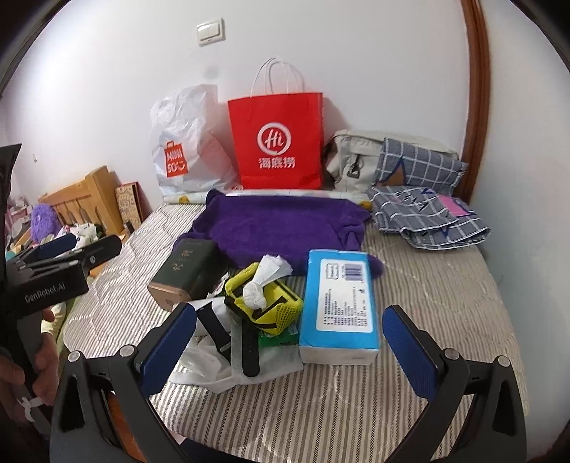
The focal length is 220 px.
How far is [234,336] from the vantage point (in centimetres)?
26.1

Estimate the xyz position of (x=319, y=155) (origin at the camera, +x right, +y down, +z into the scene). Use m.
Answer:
(0.074, -0.219, 0.520)

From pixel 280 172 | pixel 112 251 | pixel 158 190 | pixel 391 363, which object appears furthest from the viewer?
pixel 158 190

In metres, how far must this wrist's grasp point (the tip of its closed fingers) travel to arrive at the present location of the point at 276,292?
0.17

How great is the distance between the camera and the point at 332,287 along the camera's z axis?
0.888ft

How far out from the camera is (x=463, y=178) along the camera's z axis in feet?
1.73

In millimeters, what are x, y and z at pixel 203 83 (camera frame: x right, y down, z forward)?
(-270, -496, 511)

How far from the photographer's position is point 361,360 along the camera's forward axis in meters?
0.22

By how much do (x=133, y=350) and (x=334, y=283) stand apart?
0.24m

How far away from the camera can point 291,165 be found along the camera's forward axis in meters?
0.55

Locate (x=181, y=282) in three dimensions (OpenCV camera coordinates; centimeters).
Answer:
(-15.4, 5.8, 28.1)

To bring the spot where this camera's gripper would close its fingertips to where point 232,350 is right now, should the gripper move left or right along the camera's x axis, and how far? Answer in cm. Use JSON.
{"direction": "left", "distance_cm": 7.2}

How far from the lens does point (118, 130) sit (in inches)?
24.71

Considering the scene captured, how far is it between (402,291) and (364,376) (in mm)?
162

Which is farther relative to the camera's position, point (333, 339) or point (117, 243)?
point (333, 339)

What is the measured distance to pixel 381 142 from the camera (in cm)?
46.6

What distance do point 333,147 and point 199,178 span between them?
0.38 meters

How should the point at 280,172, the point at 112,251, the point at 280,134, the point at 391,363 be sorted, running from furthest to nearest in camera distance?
the point at 280,172
the point at 280,134
the point at 391,363
the point at 112,251

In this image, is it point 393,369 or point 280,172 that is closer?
point 393,369

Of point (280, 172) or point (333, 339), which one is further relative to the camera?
point (280, 172)

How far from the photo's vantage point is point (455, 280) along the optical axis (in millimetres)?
327

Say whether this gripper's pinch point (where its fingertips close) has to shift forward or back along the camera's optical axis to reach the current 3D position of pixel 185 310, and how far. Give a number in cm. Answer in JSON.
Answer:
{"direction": "back", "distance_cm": 3.2}

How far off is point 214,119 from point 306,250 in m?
0.44

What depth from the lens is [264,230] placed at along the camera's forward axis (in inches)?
18.37

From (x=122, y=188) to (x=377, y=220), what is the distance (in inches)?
40.53

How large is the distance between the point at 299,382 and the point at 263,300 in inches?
4.61

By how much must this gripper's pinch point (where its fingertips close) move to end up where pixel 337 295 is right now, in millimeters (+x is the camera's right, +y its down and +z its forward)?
(57, 29, 131)
